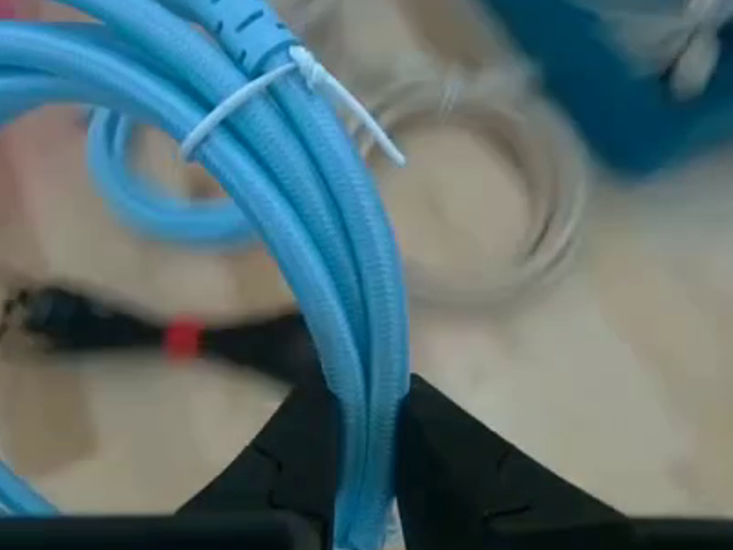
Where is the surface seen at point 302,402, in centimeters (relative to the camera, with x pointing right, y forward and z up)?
(-1.0, 8.7, -1.9)

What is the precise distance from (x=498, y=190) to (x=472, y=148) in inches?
1.25

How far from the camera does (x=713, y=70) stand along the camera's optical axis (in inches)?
15.44

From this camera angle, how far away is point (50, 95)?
92 millimetres

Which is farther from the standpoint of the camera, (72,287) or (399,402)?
(72,287)

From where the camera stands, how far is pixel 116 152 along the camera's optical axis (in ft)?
1.097

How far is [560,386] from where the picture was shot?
0.306 m

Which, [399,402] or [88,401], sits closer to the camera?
[399,402]

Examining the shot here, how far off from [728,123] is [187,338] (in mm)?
297

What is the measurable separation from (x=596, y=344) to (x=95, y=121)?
307 mm

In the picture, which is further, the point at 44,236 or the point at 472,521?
the point at 44,236

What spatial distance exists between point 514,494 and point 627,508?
0.259 meters

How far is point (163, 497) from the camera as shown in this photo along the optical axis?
27.1 centimetres

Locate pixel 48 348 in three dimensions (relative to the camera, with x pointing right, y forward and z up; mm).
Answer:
(-166, 292, -38)

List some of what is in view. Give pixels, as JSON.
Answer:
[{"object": "blue cable coil", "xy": [88, 201]}]

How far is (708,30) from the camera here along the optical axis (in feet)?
1.262

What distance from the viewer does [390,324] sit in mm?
93

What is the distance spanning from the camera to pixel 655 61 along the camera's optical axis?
386mm
